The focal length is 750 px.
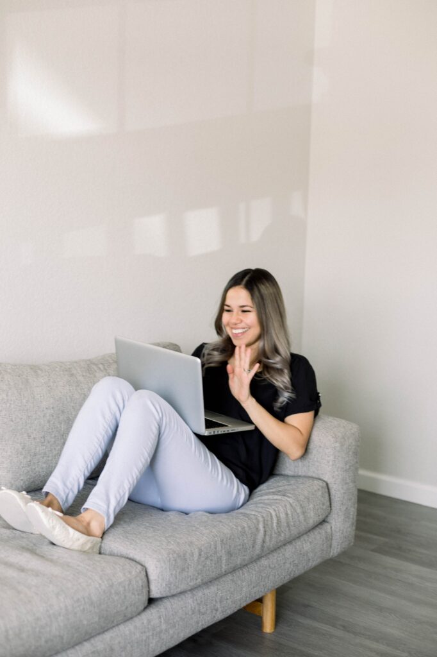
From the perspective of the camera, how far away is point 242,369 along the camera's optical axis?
7.84 feet

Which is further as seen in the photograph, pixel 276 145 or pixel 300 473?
pixel 276 145

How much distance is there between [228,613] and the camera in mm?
2129

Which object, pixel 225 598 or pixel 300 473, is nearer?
pixel 225 598

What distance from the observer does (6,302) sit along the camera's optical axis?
2.64 metres

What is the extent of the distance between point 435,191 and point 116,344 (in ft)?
6.29

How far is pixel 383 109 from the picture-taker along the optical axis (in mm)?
3773

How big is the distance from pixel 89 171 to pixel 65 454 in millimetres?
1215

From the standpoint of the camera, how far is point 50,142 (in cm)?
275

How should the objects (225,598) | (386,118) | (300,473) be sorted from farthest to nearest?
(386,118), (300,473), (225,598)

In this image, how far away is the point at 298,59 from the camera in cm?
396

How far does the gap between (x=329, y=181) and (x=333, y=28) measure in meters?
0.78

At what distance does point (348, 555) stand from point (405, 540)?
33 centimetres

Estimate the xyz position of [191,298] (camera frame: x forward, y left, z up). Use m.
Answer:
(3.47, 0.13, 0.14)

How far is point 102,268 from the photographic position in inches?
118

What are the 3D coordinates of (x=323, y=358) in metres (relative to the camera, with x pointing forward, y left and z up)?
(4.13, -0.57, -0.17)

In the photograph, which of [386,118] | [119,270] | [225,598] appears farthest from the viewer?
[386,118]

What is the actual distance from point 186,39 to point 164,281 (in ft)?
3.46

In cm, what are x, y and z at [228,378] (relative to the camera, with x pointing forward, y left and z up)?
(266, -4, -18)

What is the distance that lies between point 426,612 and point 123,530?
1.18 m

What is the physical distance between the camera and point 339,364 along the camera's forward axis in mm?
4055

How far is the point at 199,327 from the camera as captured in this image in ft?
11.6

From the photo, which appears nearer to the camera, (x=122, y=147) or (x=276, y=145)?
(x=122, y=147)
